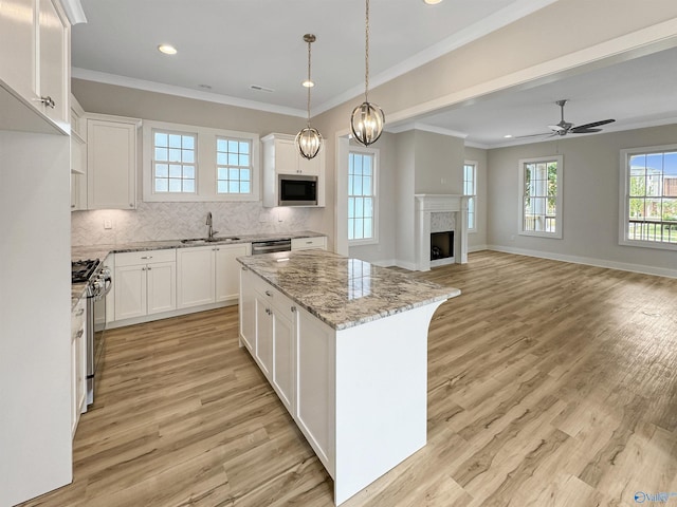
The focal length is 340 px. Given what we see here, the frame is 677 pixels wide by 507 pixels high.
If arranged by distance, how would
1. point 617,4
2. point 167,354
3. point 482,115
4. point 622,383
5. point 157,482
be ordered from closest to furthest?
point 157,482, point 617,4, point 622,383, point 167,354, point 482,115

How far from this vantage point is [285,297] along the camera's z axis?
6.69 feet

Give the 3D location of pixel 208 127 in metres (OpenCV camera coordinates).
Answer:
(-1.87, -1.82, 4.86)

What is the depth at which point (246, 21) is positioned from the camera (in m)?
3.03

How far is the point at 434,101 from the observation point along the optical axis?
11.2 ft

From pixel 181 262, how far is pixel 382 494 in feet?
11.3

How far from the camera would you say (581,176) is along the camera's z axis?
25.1 feet

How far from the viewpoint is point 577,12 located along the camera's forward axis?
236 cm

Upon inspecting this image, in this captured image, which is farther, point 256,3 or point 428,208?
point 428,208

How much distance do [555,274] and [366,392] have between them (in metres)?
6.48

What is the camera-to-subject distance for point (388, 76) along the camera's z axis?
13.0ft

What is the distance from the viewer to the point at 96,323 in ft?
9.41

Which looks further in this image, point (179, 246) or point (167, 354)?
point (179, 246)

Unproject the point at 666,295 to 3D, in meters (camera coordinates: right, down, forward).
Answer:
(5.01, 0.64, 5.15)

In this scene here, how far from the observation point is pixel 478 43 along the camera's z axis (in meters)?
2.99

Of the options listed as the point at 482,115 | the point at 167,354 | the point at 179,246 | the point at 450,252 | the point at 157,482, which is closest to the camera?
the point at 157,482

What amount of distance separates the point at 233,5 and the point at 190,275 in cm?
290

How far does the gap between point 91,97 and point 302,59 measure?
8.57 ft

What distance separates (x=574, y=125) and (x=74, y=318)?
8.51m

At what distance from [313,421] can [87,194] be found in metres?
3.66

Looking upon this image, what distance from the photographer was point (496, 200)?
9.47 metres

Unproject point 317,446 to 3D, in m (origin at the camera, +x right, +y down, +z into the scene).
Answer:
(-0.11, 1.00, 1.74)

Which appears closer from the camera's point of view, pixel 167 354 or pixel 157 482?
pixel 157 482
